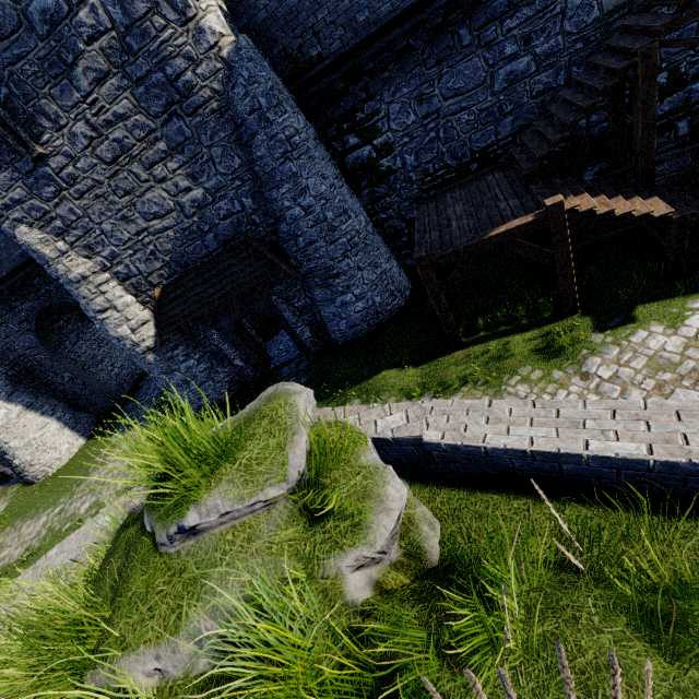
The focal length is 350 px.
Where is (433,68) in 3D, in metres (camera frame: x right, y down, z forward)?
(2.44, -8.22, 10.22)

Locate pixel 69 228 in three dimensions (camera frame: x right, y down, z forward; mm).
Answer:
(-9281, -3998, 11578)

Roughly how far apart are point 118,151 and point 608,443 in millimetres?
13244

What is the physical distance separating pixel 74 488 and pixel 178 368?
28.2ft

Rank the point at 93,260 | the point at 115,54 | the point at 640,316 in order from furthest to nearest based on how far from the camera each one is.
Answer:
the point at 93,260 > the point at 115,54 > the point at 640,316

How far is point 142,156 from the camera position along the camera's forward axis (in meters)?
10.3

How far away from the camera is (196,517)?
2873 millimetres

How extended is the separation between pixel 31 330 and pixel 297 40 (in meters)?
18.5

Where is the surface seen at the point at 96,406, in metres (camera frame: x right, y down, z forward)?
(-15.68, 3.56, 21.67)

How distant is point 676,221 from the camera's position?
755cm

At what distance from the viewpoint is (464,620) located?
6.97 ft

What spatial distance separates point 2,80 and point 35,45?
1.41m

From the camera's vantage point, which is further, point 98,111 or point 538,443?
point 98,111

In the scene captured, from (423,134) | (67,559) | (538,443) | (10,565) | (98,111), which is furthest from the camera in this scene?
(10,565)

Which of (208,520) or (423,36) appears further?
(423,36)

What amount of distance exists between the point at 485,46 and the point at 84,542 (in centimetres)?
1415

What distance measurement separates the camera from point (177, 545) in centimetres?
305

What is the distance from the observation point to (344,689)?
2.17 m

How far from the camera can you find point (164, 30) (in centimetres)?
861

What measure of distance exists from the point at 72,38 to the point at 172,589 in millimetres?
12495

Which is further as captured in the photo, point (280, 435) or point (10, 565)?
point (10, 565)

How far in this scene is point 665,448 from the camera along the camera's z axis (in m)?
2.41

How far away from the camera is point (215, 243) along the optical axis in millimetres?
12008
